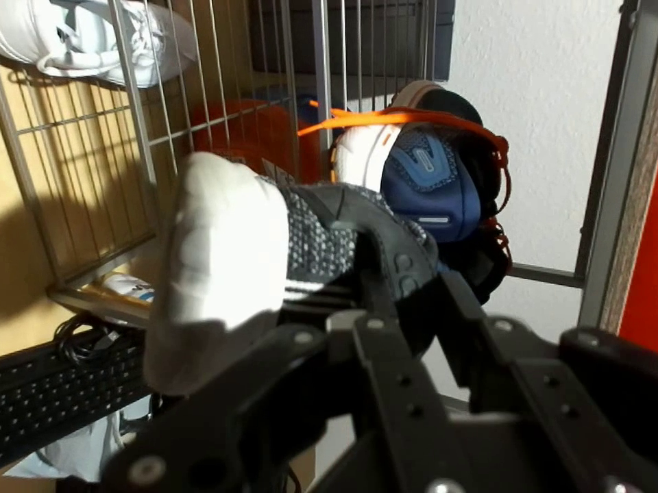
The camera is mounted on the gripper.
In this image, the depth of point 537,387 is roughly 9.6cm.
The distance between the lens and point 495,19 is 89.0cm.
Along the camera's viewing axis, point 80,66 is 54.4cm out.
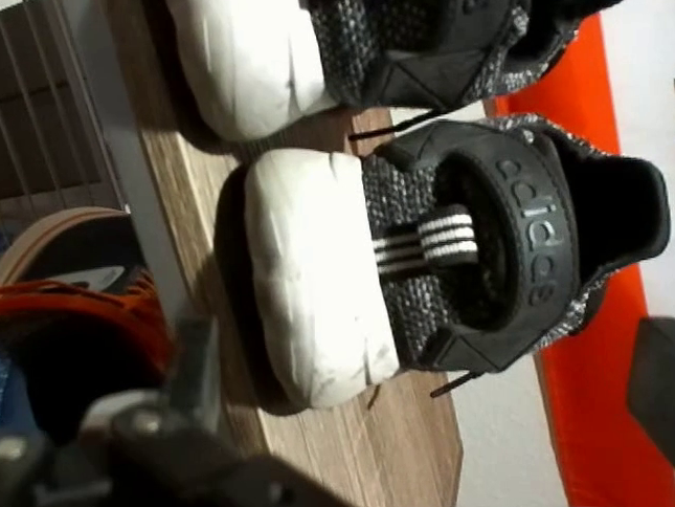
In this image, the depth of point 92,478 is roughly 10.8cm.
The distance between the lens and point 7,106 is 83.6cm.
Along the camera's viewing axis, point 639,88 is 75.9cm out.
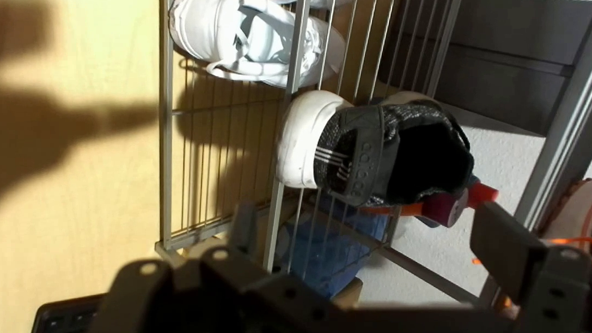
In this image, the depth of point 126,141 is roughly 48.6cm.
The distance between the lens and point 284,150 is 37.4cm.
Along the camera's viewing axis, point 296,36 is 35.0cm out.
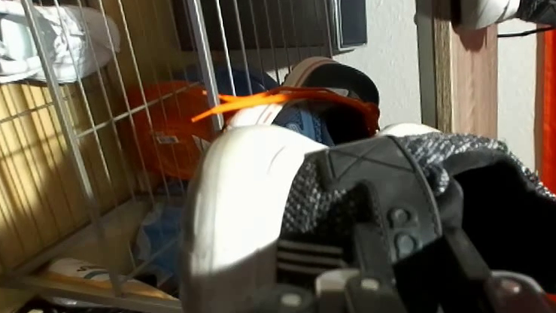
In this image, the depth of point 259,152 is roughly 18.0cm.
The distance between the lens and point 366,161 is 16.8cm.
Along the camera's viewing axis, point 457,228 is 15.8cm out.
